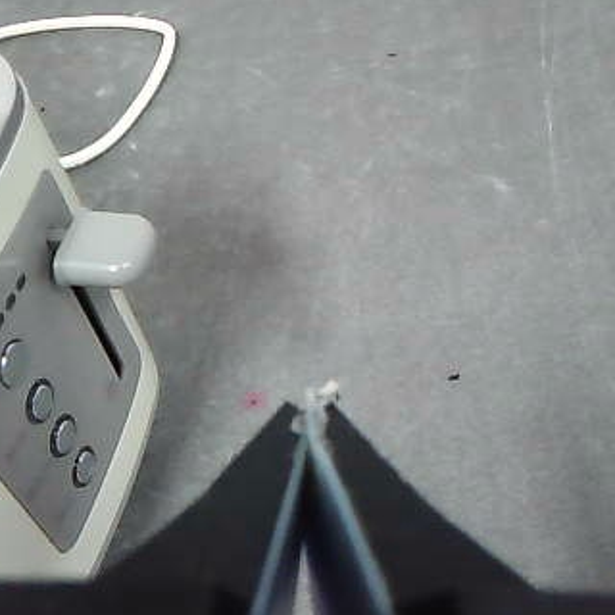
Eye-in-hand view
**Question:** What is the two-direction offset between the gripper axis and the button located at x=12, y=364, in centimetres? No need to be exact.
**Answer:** left by 9 centimetres, down by 5 centimetres

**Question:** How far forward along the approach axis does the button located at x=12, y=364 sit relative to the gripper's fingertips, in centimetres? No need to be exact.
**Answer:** around 11 centimetres

